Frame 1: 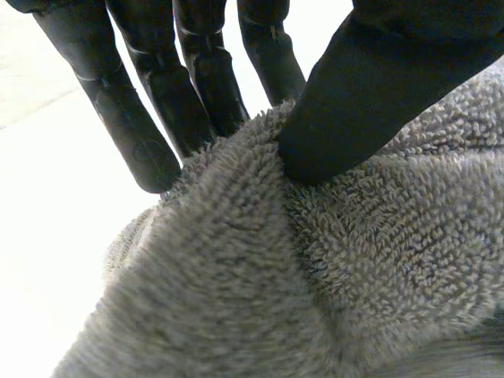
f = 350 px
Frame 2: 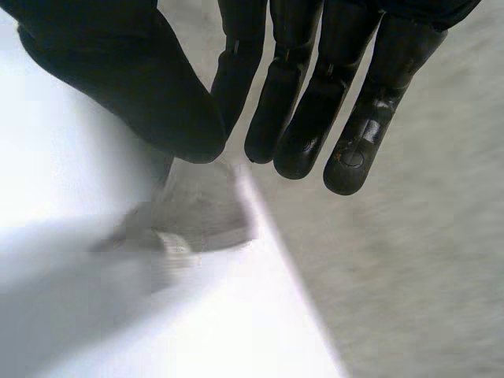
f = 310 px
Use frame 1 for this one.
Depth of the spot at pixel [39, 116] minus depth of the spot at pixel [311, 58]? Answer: Around 16.4 cm deeper.
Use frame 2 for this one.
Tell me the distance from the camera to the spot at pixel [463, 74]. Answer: The depth is 48.7 cm.
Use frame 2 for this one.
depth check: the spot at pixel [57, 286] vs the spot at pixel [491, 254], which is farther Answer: The spot at pixel [491, 254] is further away.
